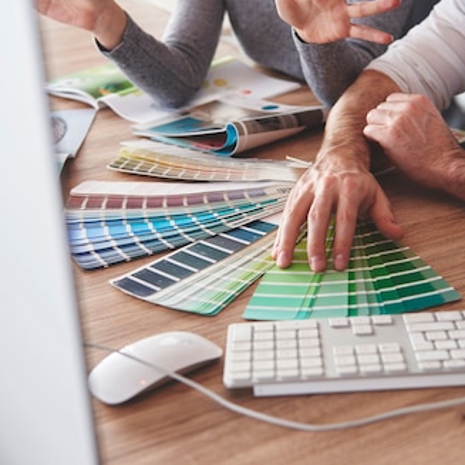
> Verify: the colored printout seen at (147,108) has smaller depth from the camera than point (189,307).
No.
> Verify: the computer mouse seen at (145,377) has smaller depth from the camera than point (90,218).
Yes.
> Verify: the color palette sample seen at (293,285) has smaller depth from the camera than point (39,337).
No.
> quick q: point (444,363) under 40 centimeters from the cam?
No.
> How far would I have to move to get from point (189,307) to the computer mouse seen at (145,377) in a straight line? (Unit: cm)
About 11.6 centimeters.
